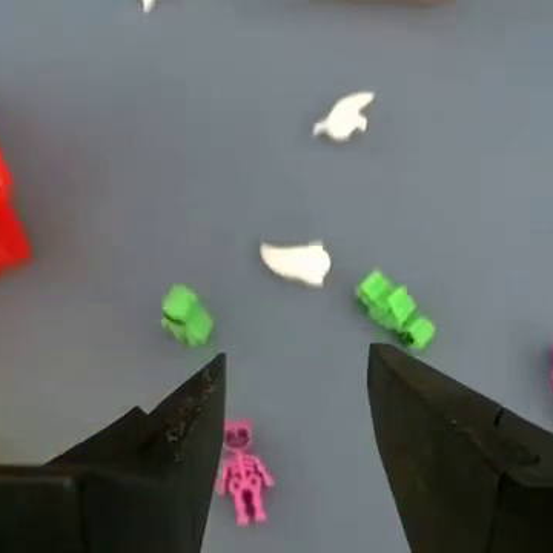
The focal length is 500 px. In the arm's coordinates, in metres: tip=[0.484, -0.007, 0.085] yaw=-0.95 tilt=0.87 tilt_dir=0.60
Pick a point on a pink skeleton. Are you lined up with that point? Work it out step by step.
Pink skeleton: at (243, 478)
Spot straight below the gripper: (263, 449)
Gap right in the picture: about -0.009 m
Gap up in the picture: about -0.012 m
Picture right, in the arm's axes = (cos(yaw), sin(yaw)) = (cos(-0.95), sin(-0.95)) = (0.582, -0.813)
Picture up, in the arm's axes = (-sin(yaw), cos(yaw)) = (0.813, 0.582)
Move = gap right * picture right + gap up * picture up = -0.009 * (0.582, -0.813) + (-0.012) * (0.813, 0.582) = (-0.015, 0.000) m
Target = tip + move = (0.484, -0.007) + (-0.015, 0.000) = (0.469, -0.007) m
Length of the move = sqrt((-0.015)^2 + 0.000^2) = 0.015 m
Lined up (within 0.02 m)? 0.015 < 0.02, so yes
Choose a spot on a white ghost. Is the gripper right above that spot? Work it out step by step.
White ghost: at (346, 120)
Spot straight below the gripper: (263, 449)
Gap right in the picture: about 0.044 m
Gap up in the picture: about 0.153 m
Picture right, in the arm's axes = (cos(yaw), sin(yaw)) = (cos(-0.95), sin(-0.95)) = (0.582, -0.813)
Picture up, in the arm's axes = (-sin(yaw), cos(yaw)) = (0.813, 0.582)
Move = gap right * picture right + gap up * picture up = 0.044 * (0.582, -0.813) + 0.153 * (0.813, 0.582) = (0.150, 0.053) m
Target = tip + move = (0.484, -0.007) + (0.150, 0.053) = (0.634, 0.046) m
Length of the move = sqrt(0.150^2 + 0.053^2) = 0.159 m
Lined up (within 0.02 m)? 0.159 >= 0.02, so no
